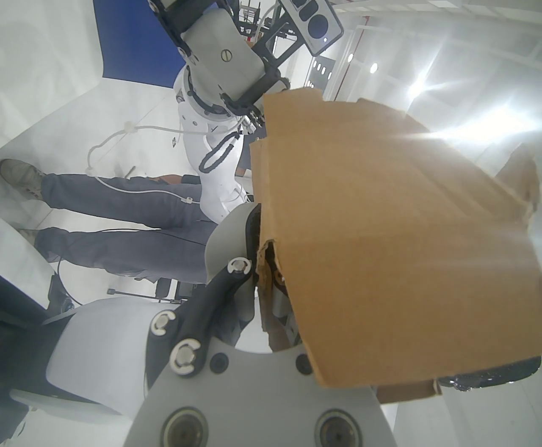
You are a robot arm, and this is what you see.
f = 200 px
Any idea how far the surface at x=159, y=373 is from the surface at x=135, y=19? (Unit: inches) approximately 24.3 in
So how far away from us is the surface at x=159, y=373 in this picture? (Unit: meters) approximately 0.059 m
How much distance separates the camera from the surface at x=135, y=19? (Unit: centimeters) approximately 38.2 cm
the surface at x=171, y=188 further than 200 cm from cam no
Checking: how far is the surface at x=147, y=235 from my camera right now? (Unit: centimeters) approximately 86.1 cm
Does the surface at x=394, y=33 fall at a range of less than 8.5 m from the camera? yes
